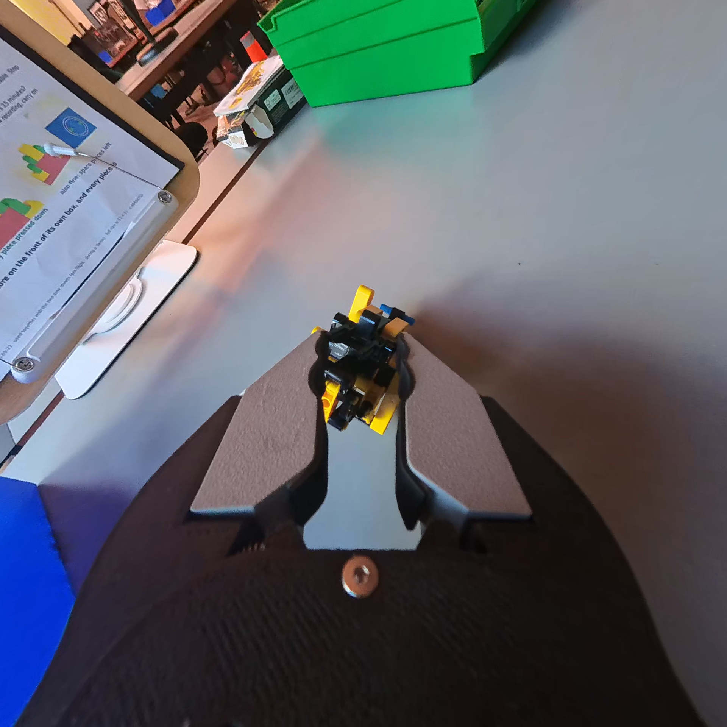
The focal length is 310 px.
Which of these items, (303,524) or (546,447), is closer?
(303,524)

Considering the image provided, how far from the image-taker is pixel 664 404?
13.2 centimetres

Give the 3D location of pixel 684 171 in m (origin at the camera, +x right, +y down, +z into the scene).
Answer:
(0.185, -0.110, 0.176)

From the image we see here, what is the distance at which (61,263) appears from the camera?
267mm

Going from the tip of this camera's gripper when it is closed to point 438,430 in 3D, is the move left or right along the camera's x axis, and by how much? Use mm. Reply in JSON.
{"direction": "right", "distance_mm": 20}

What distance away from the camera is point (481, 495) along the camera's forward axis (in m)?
0.066

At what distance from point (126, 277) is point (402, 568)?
0.359m

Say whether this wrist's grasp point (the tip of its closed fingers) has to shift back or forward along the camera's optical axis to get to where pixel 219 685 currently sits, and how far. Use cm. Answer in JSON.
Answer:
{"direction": "back", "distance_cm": 11.3}

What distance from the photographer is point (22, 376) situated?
0.797ft

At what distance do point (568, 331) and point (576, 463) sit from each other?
0.224 ft

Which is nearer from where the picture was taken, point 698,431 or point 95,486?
point 698,431

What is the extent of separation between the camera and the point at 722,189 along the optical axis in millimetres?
163

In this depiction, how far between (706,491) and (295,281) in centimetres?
28.1

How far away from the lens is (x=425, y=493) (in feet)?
0.224

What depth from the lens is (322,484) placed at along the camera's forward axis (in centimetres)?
7.7

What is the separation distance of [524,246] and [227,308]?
0.263 metres

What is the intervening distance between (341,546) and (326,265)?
21.5 cm

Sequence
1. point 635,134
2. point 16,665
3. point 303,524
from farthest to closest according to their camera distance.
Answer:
point 635,134, point 16,665, point 303,524

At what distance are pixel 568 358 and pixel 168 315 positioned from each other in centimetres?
38.2

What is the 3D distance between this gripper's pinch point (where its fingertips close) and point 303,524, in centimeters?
9.5

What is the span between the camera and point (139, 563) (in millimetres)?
55

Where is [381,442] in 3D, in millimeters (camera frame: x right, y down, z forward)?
(10, 46, 176)

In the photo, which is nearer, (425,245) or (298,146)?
(425,245)

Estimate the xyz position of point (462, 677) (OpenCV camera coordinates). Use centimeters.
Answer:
(1.3, 4.1, 4.0)

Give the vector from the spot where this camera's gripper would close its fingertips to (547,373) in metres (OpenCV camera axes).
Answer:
(0.095, 0.020, 0.004)

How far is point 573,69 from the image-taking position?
0.836 ft

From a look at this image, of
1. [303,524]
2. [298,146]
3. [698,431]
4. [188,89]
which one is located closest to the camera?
[303,524]
